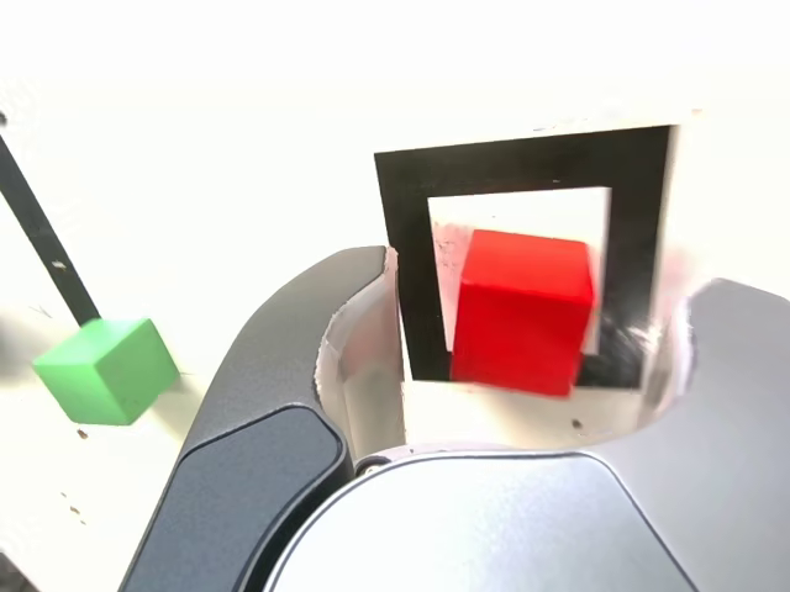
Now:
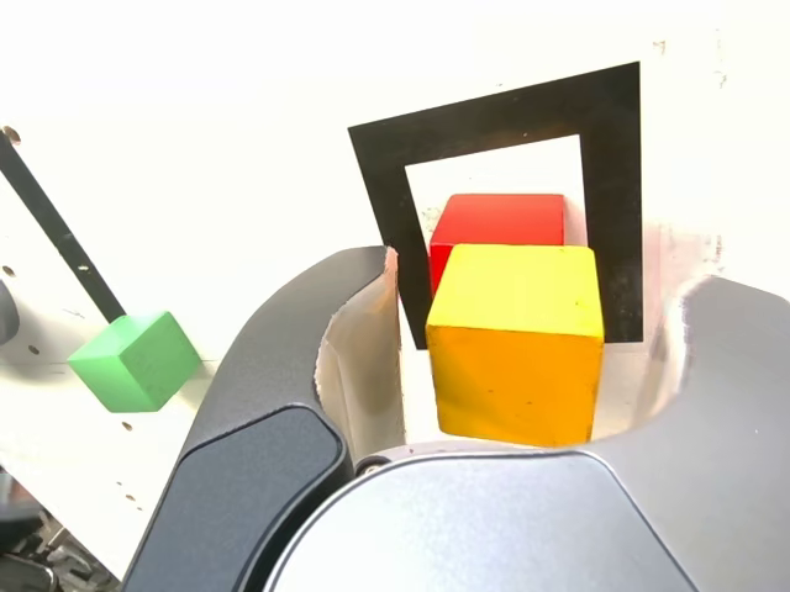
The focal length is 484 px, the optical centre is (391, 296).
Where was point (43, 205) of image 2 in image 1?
[23, 195]
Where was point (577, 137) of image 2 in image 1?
[604, 190]
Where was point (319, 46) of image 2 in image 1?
[355, 68]
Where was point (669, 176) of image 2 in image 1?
[690, 237]
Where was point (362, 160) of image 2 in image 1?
[384, 188]
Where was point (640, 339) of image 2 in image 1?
[638, 386]
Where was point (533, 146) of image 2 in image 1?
[561, 193]
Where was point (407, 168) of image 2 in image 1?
[430, 200]
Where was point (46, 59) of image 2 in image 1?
[51, 43]
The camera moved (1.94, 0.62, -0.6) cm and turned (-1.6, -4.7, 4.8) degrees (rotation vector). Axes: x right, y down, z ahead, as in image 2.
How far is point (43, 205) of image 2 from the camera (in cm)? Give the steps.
In image 1: (23, 195)
Lens distortion: small
Corrected for the turn = (23, 195) rotated by (1.6, 4.7, -4.8) degrees = (73, 215)
Parallax in x = 73 − 43 = 30 px
Pixels from centre = 73 − 391 = -318 px
Depth = (focal length × move right − pixels from centre × move ahead) ÷ parallax = (484 × 1.94 − (-318) × (-0.6)) ÷ 30 = (938.96 − 190.8) ÷ 30 = 748.16 ÷ 30 = 24.9 cm
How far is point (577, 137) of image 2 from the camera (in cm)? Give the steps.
In image 1: (604, 190)
Lens distortion: small
Corrected for the turn = (604, 190) rotated by (1.6, 4.7, -4.8) degrees = (644, 151)
Parallax in x = 644 − 577 = 67 px
Pixels from centre = 644 − 391 = 253 px
Depth = (focal length × move right − pixels from centre × move ahead) ÷ parallax = (484 × 1.94 − 253 × (-0.6)) ÷ 67 = (938.96 − (-151.8)) ÷ 67 = 1090.76 ÷ 67 = 16.3 cm
